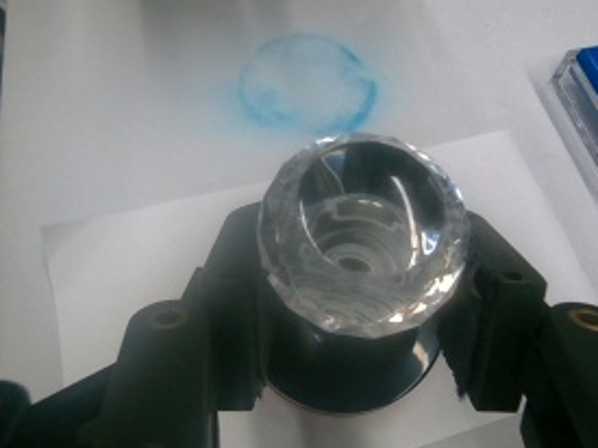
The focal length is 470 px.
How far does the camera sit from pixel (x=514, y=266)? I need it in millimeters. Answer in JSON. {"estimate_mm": 76}
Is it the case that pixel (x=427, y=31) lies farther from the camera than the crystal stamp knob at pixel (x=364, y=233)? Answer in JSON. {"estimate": true}
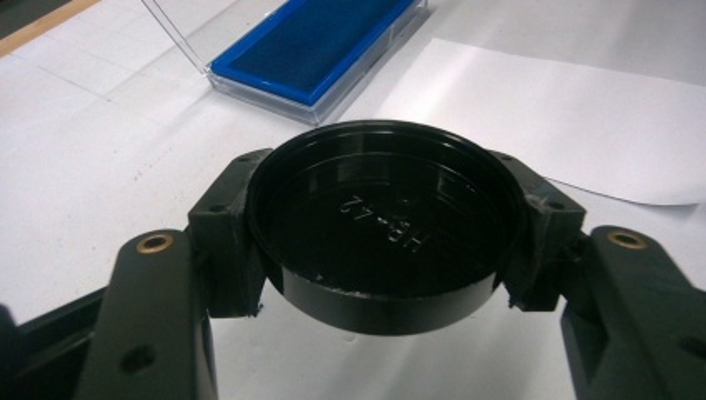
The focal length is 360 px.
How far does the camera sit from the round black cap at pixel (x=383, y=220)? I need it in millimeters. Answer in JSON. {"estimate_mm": 86}
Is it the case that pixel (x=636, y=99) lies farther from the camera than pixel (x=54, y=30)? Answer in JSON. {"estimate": false}
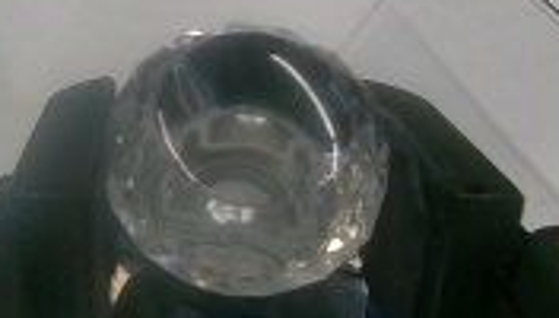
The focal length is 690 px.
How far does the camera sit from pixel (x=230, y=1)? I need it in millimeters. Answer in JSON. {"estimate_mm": 331}
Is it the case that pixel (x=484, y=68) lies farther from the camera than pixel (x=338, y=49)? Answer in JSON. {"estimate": false}
